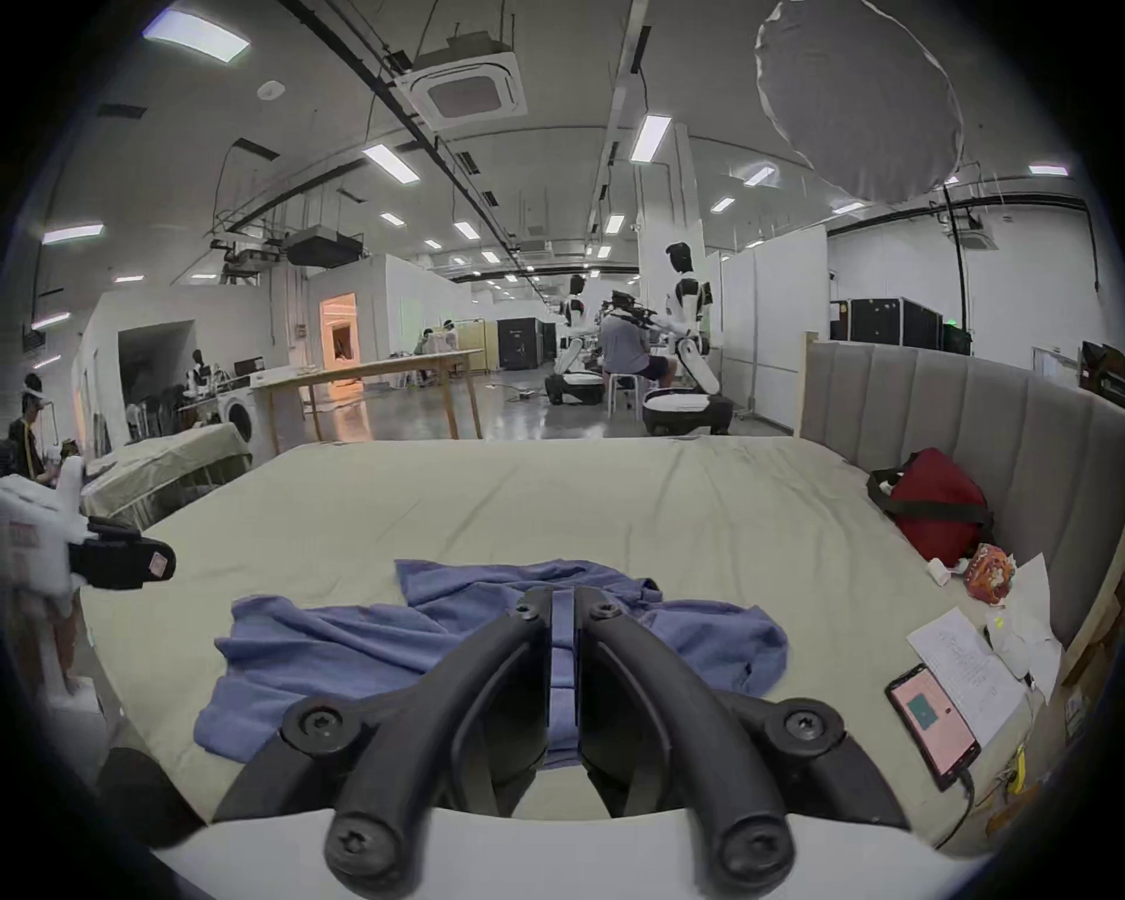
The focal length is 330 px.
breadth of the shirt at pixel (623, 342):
0.42 metres.
